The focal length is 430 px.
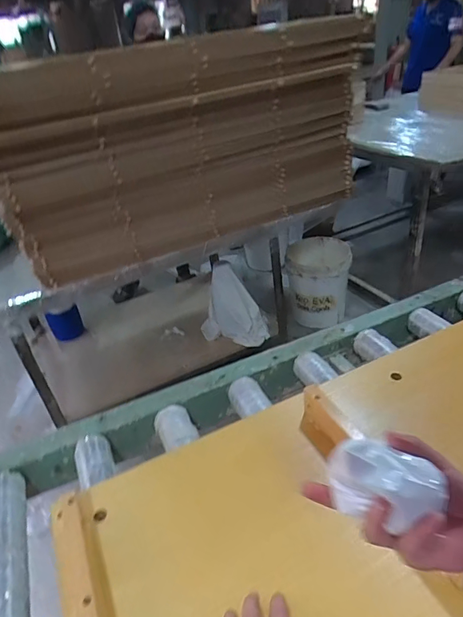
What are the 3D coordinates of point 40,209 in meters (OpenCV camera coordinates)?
(-0.490, -0.255, 1.114)

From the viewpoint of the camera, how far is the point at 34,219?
112.3 centimetres

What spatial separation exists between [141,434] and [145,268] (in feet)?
2.126

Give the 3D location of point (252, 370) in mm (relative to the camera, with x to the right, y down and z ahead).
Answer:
(42, 126, 880)

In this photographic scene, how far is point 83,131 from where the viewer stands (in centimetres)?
103.1

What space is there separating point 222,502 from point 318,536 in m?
0.144

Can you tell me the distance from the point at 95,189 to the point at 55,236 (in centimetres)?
17.1

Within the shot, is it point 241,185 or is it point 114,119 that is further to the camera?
point 241,185

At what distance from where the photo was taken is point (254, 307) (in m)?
1.778

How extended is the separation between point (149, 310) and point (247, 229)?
30.15 inches

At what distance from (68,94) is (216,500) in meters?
0.942

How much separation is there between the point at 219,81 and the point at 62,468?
0.940 m

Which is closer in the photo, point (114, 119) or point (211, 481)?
point (211, 481)

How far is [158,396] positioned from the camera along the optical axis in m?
0.841

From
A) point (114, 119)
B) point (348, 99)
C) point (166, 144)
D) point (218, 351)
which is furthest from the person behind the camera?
point (218, 351)

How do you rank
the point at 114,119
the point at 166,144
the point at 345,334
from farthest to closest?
the point at 166,144
the point at 114,119
the point at 345,334

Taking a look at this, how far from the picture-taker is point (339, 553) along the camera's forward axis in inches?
21.71

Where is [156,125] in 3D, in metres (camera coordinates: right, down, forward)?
(-0.189, -0.461, 1.090)

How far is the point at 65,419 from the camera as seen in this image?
5.188 ft

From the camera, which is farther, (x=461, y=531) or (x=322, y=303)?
(x=322, y=303)

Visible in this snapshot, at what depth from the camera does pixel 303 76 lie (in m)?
1.157

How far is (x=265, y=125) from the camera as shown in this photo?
1236 millimetres

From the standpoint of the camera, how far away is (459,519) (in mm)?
352
